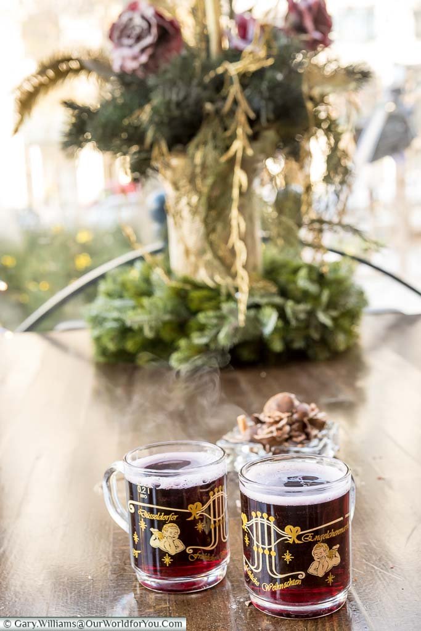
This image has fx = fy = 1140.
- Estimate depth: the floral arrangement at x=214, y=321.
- 1487 millimetres
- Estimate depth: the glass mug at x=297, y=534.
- 694 millimetres
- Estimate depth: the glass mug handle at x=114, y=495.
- 788 millimetres
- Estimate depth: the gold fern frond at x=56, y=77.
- 1624 millimetres
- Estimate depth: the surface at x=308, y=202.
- 1563 millimetres
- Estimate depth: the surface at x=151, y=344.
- 1550 millimetres
